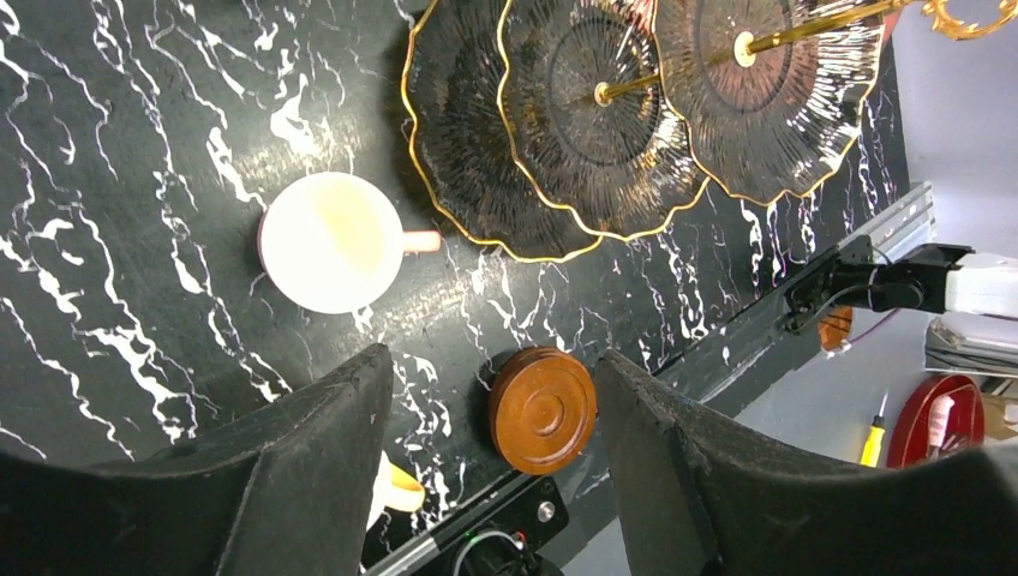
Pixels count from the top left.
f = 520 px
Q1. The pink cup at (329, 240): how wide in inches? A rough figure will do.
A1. 3 inches

